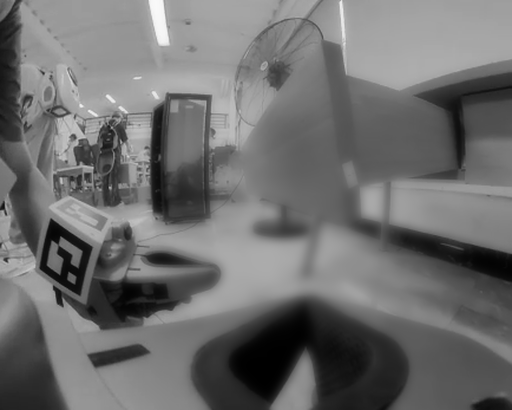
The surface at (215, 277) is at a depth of 19.2 cm.
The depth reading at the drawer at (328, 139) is 9.8 cm.
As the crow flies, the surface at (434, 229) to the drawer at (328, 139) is 78.8 cm.
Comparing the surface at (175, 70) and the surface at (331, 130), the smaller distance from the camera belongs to the surface at (331, 130).
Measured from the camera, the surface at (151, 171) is 169.9 cm away.
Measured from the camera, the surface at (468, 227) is 35.0 cm away.
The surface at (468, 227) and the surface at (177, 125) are 190.8 cm apart.
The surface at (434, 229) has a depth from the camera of 48.7 cm.
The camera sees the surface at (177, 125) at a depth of 142.0 cm.
